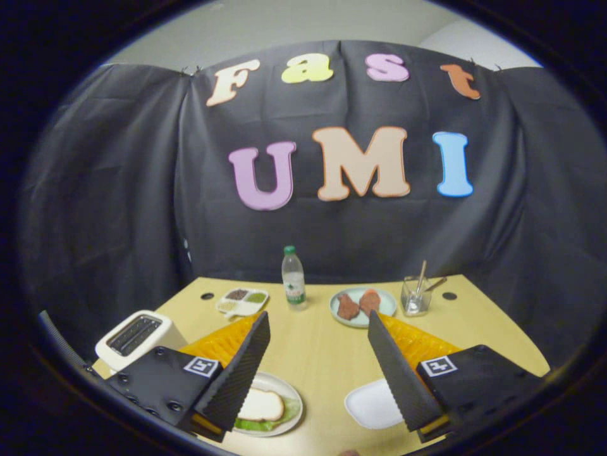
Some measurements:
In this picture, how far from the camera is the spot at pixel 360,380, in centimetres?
30.3 cm

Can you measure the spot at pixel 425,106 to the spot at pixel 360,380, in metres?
1.142 m

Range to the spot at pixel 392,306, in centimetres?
55.6 cm

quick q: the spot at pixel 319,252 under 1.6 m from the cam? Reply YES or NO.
YES

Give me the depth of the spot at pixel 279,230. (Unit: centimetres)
90.1 cm

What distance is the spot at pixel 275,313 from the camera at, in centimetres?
60.9 cm

